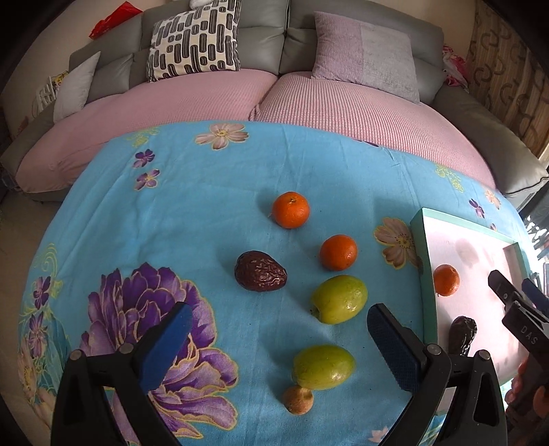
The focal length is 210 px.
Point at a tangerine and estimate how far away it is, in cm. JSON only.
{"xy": [338, 251], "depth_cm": 18.1}
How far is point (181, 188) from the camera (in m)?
0.242
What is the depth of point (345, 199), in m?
0.247
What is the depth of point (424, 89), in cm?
56.6
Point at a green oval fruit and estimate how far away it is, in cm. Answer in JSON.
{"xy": [321, 367], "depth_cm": 12.6}
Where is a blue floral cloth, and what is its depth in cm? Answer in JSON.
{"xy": [153, 228], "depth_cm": 21.0}
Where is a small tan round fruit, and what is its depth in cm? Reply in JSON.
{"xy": [298, 398], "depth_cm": 12.3}
